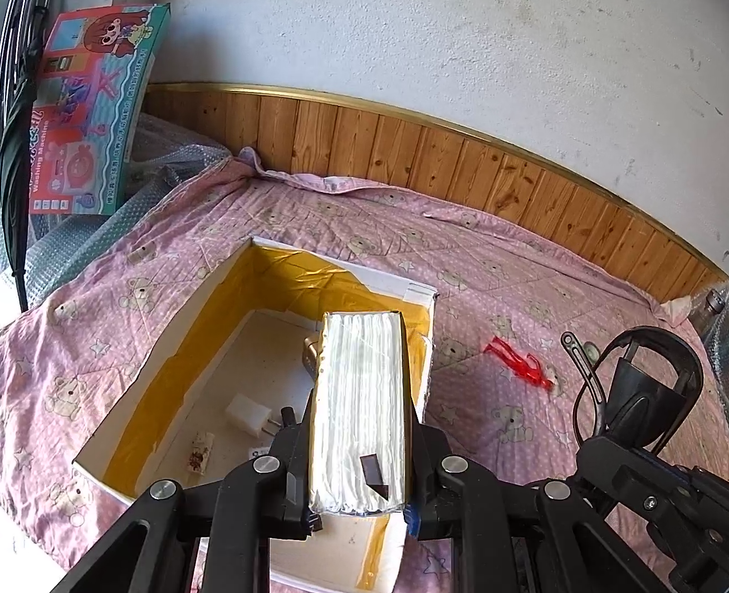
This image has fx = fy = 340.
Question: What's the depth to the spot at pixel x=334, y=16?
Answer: Its depth is about 52.8 centimetres.

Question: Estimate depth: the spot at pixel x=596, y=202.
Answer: Its depth is about 64.3 centimetres.

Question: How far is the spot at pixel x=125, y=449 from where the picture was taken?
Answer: The camera is 20.9 centimetres from the spot at pixel x=125, y=449.

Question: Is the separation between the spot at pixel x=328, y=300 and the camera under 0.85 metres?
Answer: yes

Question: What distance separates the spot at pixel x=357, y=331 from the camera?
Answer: About 9.1 centimetres from the camera.

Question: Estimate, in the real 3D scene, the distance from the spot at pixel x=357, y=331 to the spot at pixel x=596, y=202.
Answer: They're about 80.7 centimetres apart.

